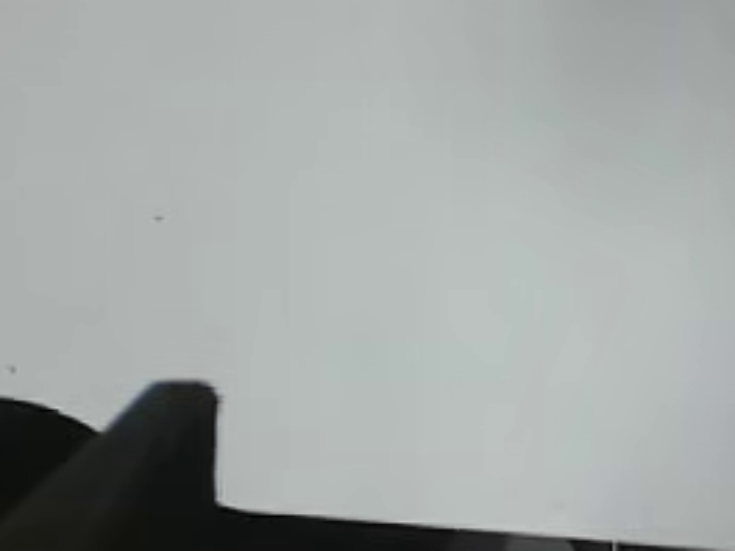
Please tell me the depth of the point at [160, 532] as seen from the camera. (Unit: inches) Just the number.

4.1

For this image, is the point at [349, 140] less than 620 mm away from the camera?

yes

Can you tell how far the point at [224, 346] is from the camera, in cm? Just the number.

32.9

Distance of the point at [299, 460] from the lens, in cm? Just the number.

33.1

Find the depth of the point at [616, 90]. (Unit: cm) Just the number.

29.3

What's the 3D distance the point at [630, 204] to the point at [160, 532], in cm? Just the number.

21.1

